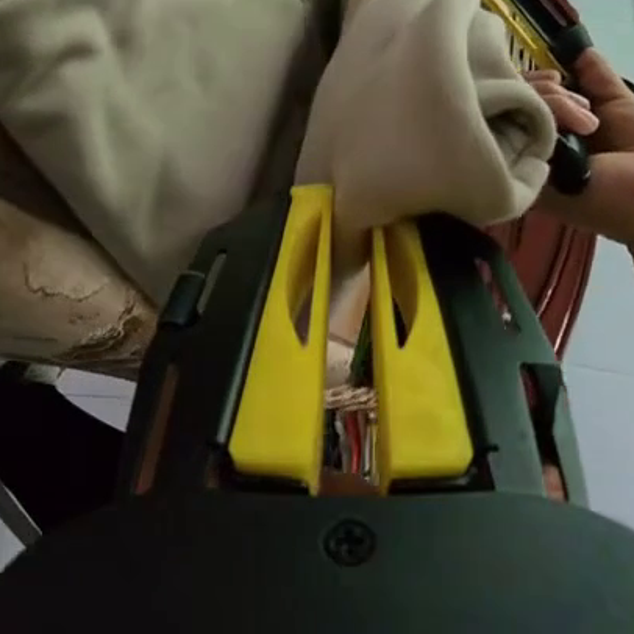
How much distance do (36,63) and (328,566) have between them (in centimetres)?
20.5

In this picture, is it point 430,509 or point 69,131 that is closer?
point 430,509

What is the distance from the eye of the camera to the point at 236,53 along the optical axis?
9.78 inches

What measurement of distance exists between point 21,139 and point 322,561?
212 mm

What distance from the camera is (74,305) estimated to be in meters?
0.250

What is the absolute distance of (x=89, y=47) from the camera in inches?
6.25

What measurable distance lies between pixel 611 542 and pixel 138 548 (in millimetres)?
64

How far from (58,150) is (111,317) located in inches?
5.10

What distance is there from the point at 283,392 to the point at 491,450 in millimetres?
36

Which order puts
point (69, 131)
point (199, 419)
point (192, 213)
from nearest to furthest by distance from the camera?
1. point (199, 419)
2. point (69, 131)
3. point (192, 213)

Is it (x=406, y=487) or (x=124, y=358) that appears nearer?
(x=406, y=487)

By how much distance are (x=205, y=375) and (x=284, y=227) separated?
4.3cm

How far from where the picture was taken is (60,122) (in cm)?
16.8

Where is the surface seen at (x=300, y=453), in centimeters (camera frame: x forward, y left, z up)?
(7.0, 0.3, -2.2)

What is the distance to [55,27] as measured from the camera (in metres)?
0.143

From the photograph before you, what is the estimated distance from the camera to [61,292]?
0.237 m

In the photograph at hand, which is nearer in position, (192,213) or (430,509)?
(430,509)

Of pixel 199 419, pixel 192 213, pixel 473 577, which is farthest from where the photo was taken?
pixel 192 213

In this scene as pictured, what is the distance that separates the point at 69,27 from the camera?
148 mm

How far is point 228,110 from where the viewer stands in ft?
0.844

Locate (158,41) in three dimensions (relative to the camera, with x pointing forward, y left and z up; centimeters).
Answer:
(19.4, 8.8, 14.1)

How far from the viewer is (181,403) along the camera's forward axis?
0.075 meters

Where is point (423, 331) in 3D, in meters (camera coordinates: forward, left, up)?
(0.084, -0.020, -0.003)
